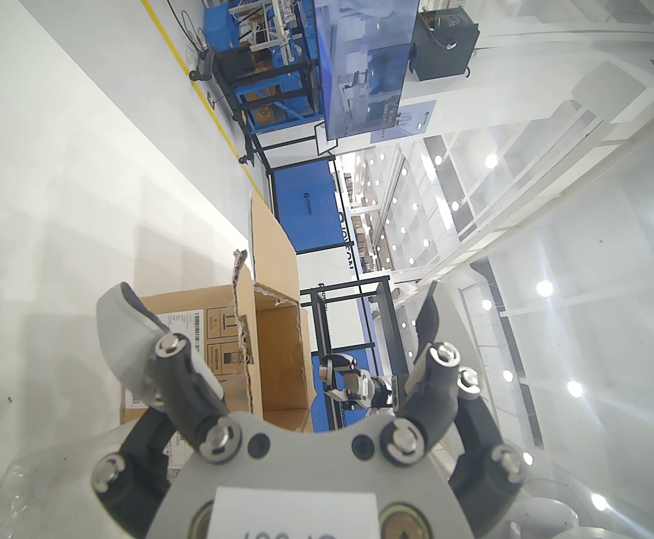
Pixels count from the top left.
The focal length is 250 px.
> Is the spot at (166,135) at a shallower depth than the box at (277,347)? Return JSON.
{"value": false}
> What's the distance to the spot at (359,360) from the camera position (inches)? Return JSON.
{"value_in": 124.1}
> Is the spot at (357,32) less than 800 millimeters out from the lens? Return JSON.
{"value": false}
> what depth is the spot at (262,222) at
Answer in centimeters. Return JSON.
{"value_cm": 32.4}
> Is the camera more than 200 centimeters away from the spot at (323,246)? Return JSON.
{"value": true}
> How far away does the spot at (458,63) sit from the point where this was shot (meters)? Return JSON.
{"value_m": 2.875}
